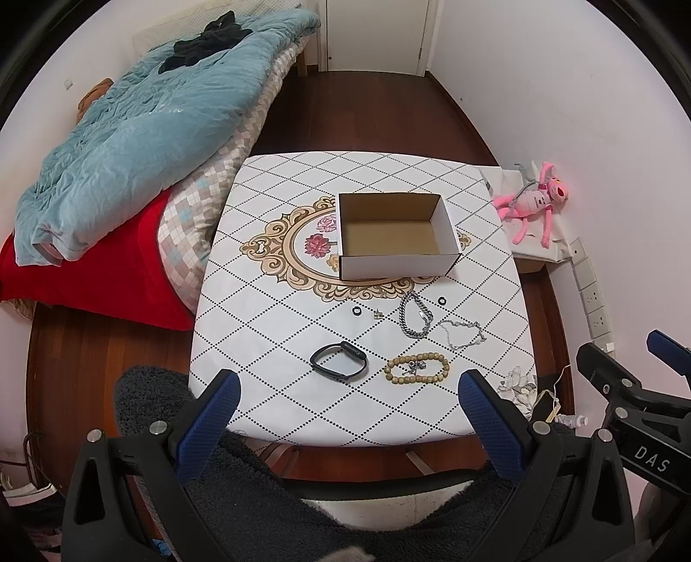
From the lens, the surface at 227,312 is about 15 in away.
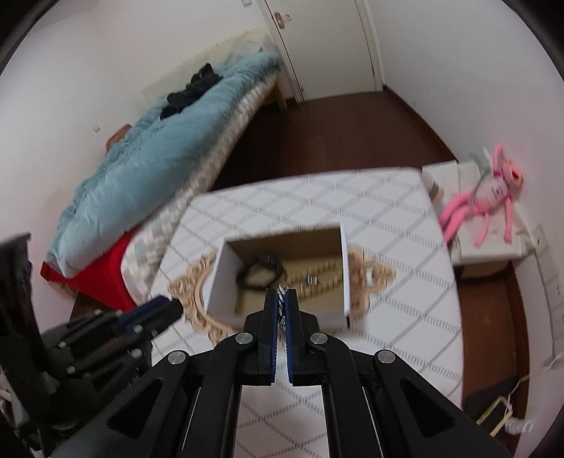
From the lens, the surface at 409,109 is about 48 in away.
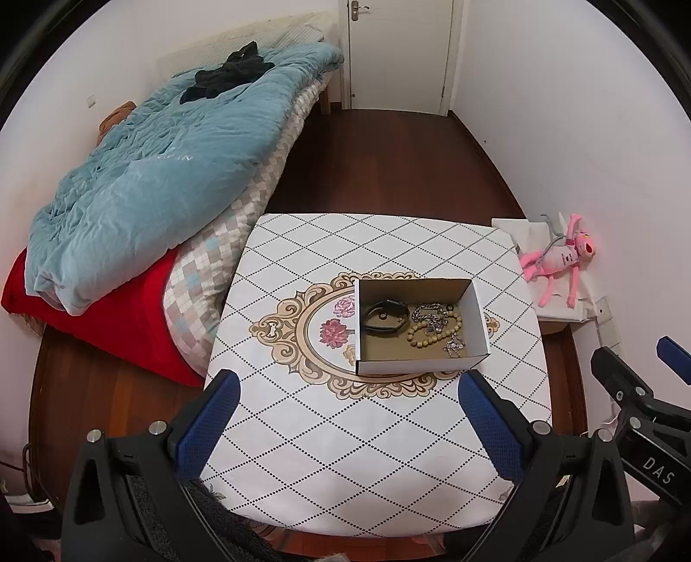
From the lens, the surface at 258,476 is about 11 in away.
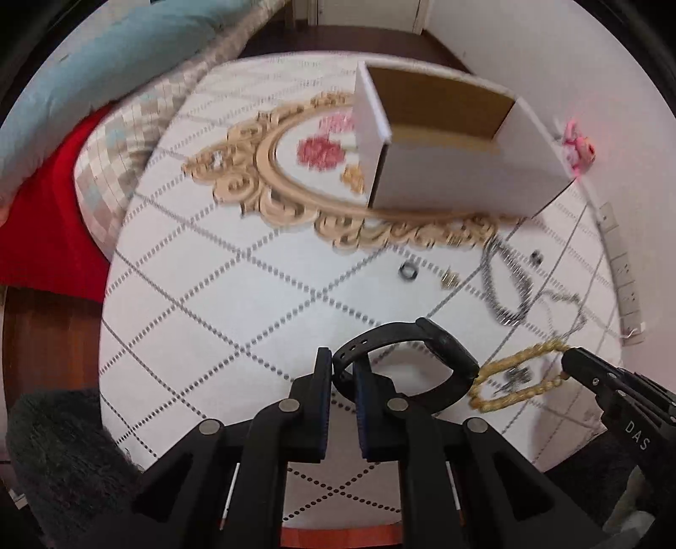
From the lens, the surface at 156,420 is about 6 in away.
